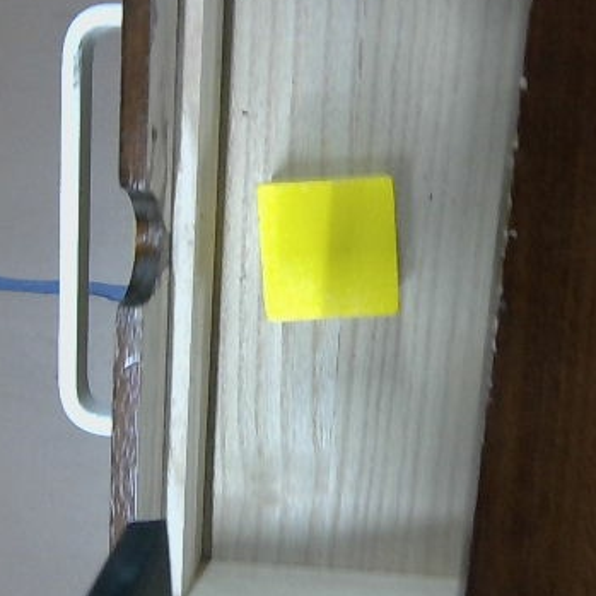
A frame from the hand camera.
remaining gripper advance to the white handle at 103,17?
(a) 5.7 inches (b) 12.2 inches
(a) 5.7 inches

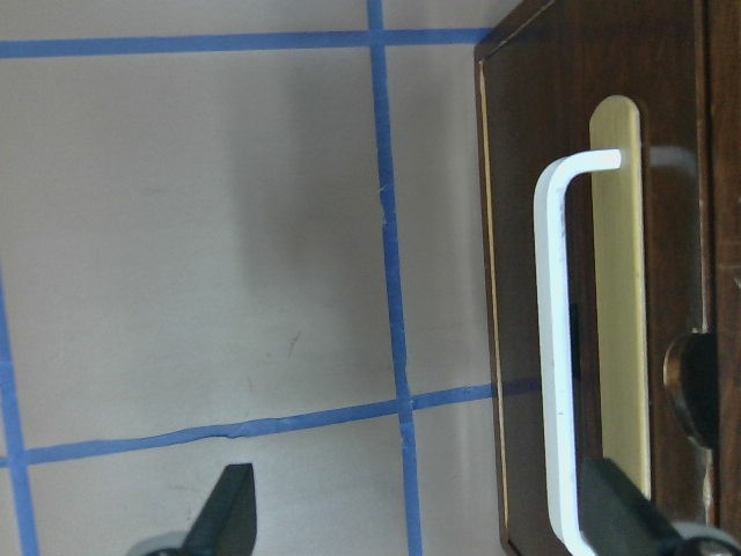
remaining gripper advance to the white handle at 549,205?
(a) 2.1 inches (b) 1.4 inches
(a) 2.1 inches

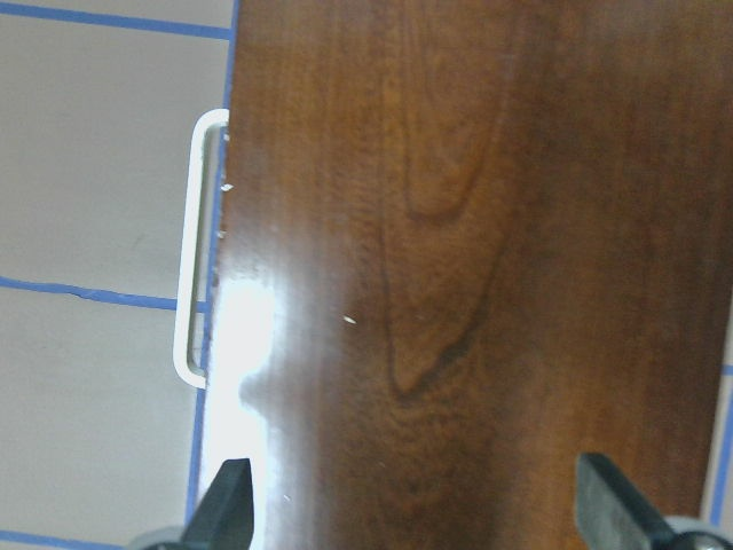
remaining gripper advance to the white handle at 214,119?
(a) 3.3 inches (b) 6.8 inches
(b) 6.8 inches

